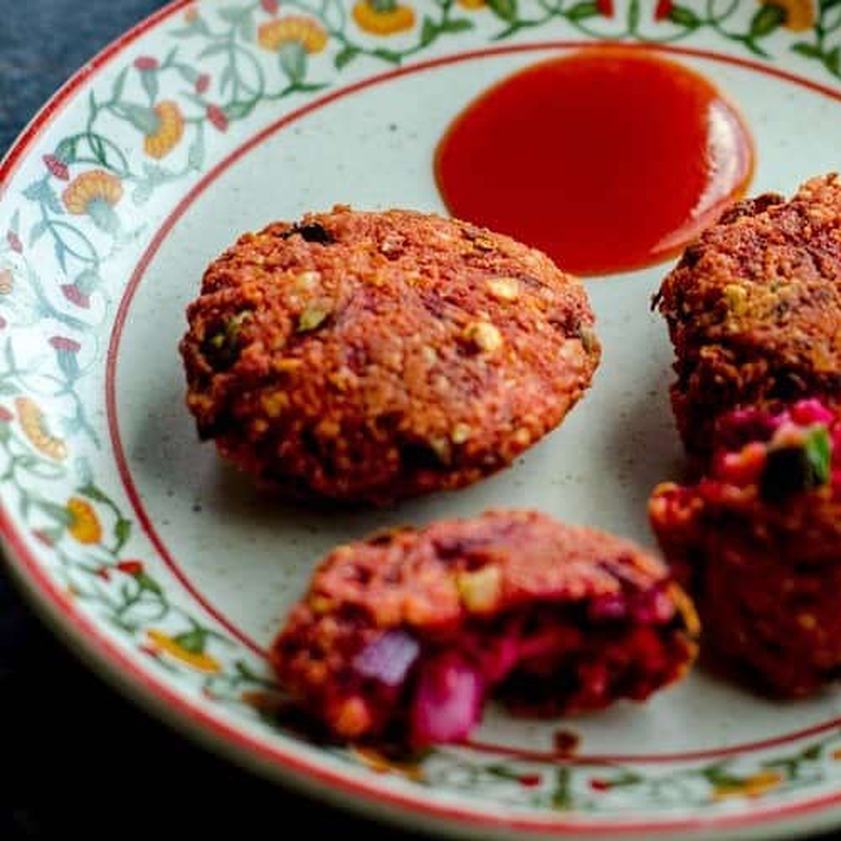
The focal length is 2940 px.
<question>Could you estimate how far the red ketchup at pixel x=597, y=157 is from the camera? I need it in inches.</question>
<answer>Around 19.9 inches.</answer>
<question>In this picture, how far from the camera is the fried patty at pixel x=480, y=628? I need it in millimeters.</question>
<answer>Close to 413 millimeters.</answer>
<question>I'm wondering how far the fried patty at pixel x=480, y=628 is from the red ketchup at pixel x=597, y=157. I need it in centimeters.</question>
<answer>Around 11.6 centimeters.</answer>
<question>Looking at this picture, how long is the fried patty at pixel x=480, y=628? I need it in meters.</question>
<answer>It's 0.059 meters long.</answer>
